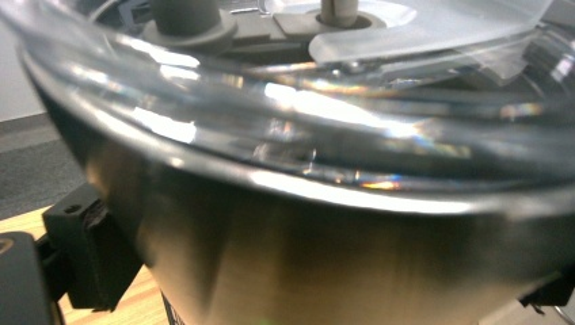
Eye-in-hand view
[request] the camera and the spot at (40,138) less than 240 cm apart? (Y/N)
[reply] Y.
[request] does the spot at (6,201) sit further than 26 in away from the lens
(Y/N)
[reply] Y.
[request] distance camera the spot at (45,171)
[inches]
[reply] 50.5 in.
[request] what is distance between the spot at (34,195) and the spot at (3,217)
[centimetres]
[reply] 11.6 cm.
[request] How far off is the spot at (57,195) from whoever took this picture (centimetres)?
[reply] 118.8 cm.
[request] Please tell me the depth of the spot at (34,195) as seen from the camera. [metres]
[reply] 1.185 m.
